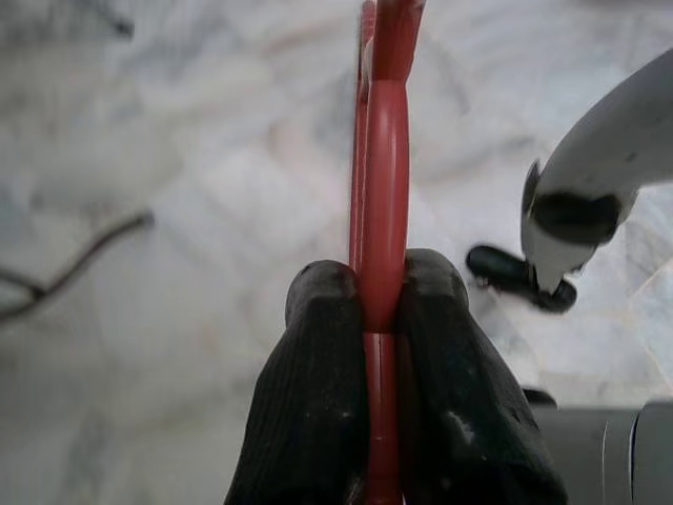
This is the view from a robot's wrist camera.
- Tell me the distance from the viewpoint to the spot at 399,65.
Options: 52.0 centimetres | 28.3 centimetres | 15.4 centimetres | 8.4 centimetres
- 8.4 centimetres
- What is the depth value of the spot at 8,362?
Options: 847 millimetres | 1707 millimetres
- 847 millimetres
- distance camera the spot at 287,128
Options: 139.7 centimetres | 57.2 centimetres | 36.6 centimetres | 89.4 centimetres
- 89.4 centimetres
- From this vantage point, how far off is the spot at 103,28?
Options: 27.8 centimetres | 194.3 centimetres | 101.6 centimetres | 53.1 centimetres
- 101.6 centimetres
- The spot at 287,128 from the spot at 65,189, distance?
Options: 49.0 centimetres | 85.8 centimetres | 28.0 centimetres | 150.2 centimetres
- 49.0 centimetres
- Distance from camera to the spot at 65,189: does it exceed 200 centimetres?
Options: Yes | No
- No
